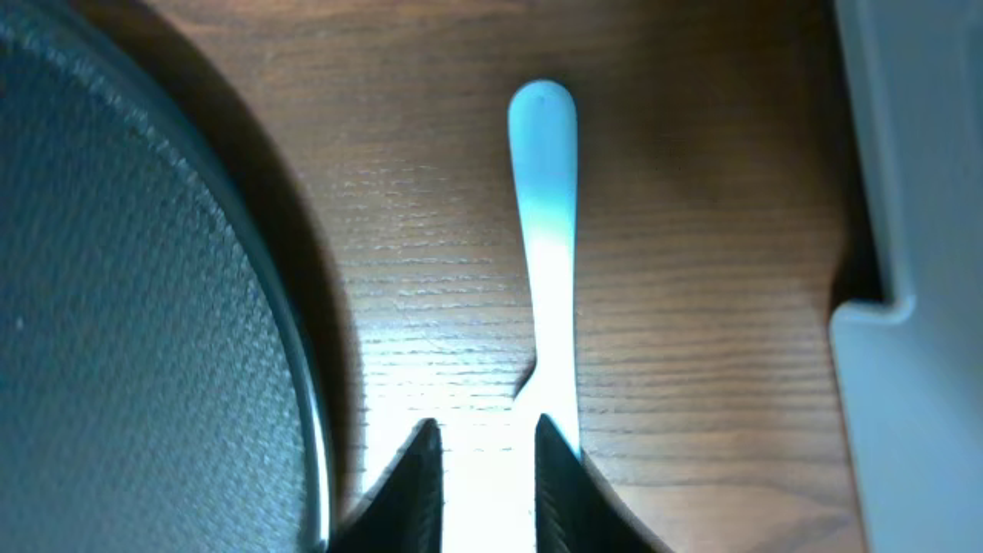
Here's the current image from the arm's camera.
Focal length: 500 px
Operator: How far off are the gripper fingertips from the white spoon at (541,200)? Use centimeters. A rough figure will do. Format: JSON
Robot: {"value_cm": 10}
